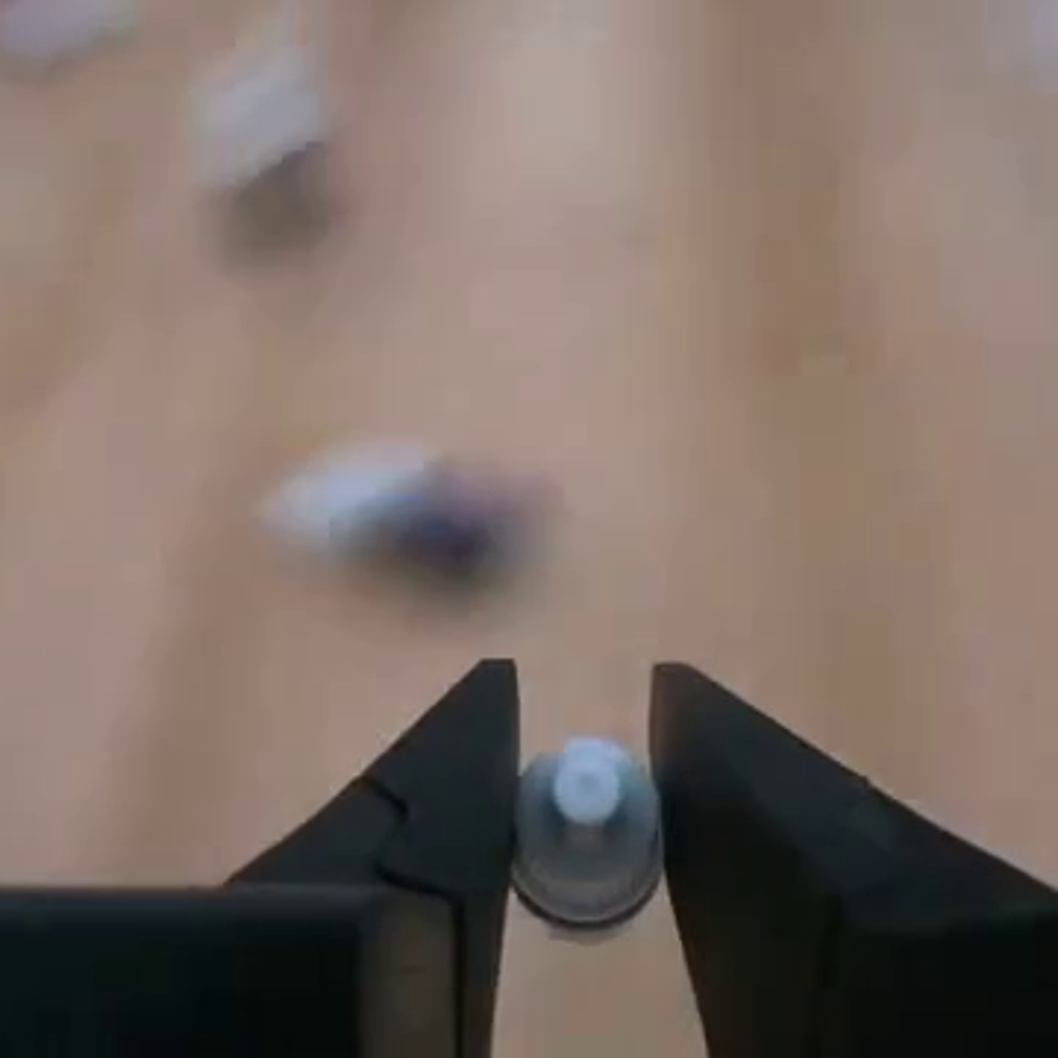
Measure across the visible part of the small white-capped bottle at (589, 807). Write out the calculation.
Real size ≈ 1.8 cm
Edge pixels: (589, 739), (589, 930)
Size in pixels = 930 − 739 = 191 px
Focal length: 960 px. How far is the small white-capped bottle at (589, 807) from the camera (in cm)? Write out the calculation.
Distance from the camera = focal length × real size / size in pixels = 960 × 1.8 / 191 = 9.0 cm
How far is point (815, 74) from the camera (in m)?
0.278
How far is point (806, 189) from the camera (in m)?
0.249
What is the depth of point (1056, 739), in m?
0.165
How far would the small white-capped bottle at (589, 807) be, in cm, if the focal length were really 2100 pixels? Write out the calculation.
Distance from the camera = focal length × real size / size in pixels = 2100 × 1.8 / 191 = 19.8 cm
